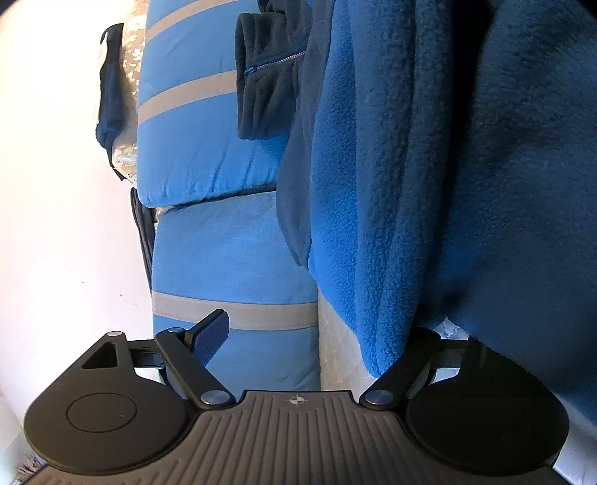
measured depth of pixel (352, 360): 26.0 cm
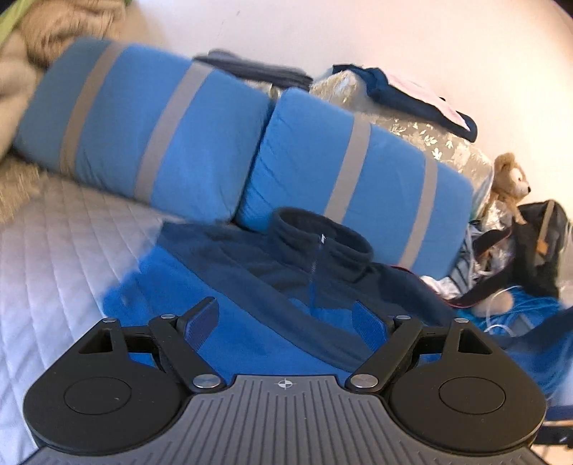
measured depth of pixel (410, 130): 64.3 cm
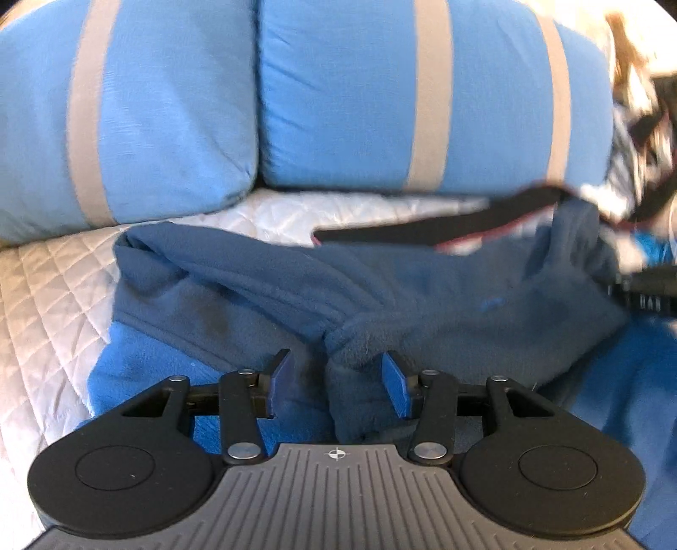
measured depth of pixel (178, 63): 23.5 cm
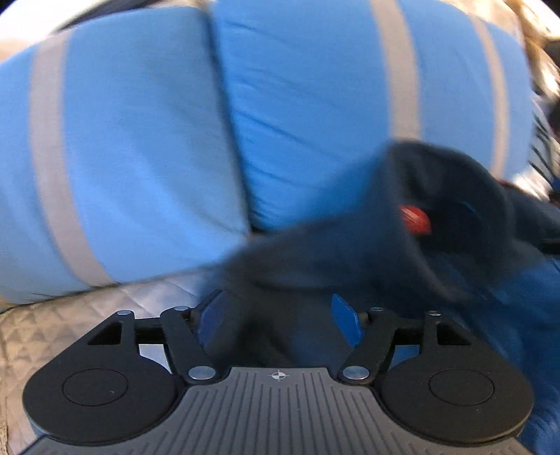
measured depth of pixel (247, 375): 6.0 cm
